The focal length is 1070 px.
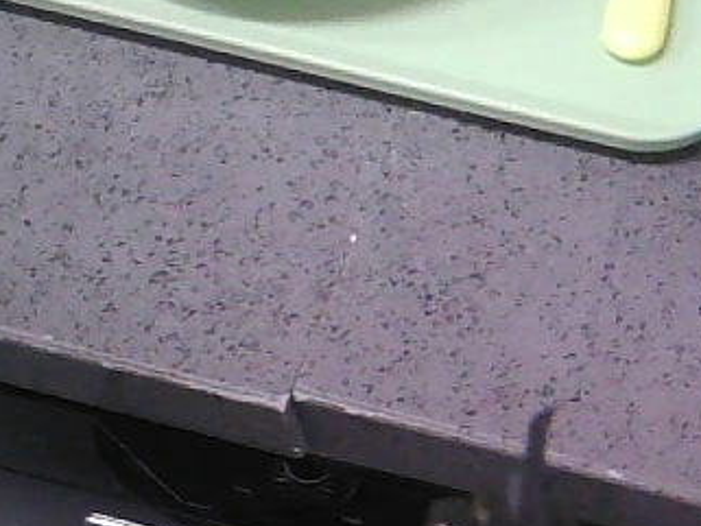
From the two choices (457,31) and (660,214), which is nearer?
(660,214)

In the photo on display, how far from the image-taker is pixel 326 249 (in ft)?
1.119

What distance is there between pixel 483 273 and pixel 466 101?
0.199ft

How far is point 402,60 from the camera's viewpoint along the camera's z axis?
0.377 m

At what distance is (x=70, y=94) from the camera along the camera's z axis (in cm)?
38.6

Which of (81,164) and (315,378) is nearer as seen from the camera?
(315,378)

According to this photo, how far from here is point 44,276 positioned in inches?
13.64

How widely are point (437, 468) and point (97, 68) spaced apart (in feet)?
0.612

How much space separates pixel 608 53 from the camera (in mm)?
370

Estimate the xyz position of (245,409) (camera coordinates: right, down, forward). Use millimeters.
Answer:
(-30, 43, 321)

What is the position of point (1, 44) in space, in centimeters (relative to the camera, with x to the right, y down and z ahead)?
(-12.2, -7.7, 40.2)

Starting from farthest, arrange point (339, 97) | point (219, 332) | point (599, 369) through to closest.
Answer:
point (339, 97)
point (219, 332)
point (599, 369)

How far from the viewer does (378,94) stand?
1.228 ft

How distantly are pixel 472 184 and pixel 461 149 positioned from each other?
15mm

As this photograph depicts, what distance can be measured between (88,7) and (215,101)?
2.18 inches

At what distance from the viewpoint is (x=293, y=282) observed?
1.102 feet

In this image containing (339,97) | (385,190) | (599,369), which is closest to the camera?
(599,369)

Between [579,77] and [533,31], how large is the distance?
26 millimetres

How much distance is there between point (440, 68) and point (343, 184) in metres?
0.057

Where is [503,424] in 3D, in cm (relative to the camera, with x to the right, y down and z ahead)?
(4.3, 4.6, 30.3)

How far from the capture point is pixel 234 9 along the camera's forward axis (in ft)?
1.303

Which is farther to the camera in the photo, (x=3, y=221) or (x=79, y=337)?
(x=3, y=221)

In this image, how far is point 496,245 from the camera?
1.101ft
